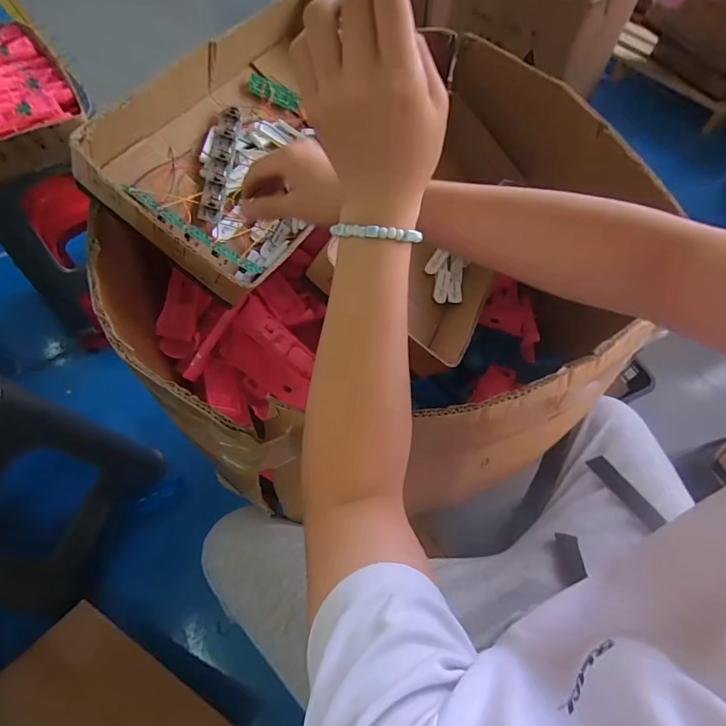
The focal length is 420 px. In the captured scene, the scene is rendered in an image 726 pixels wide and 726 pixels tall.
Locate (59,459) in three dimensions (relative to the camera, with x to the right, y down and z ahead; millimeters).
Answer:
(-565, 179, 791)

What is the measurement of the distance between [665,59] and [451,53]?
1.64 metres

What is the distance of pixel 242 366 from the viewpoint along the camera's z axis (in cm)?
56.9

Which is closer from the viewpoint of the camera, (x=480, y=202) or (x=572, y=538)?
(x=480, y=202)

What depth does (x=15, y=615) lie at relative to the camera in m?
0.95

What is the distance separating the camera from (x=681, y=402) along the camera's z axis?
1.02 meters

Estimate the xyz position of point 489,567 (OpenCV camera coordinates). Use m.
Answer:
(0.142, 0.229, 0.475)

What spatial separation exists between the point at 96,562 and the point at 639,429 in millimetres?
1005

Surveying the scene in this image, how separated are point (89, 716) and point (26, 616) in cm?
41.9

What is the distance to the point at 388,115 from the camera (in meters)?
0.24

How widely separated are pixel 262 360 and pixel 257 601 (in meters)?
0.29

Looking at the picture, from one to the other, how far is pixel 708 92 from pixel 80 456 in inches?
95.63

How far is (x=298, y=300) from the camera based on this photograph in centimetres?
58.9

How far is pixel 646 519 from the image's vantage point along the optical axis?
494 mm

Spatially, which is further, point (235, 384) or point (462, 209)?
point (235, 384)

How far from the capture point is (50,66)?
87.5cm

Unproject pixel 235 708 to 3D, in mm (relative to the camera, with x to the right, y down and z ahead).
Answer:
(-246, 668, 821)

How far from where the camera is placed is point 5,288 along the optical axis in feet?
4.38

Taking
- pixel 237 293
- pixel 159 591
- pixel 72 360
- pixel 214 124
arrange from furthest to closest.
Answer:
1. pixel 72 360
2. pixel 159 591
3. pixel 214 124
4. pixel 237 293

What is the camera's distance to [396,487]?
30.4 cm

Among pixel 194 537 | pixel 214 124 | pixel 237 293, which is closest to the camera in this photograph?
pixel 237 293

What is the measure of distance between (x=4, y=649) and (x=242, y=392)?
0.93 m

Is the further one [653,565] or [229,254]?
[229,254]
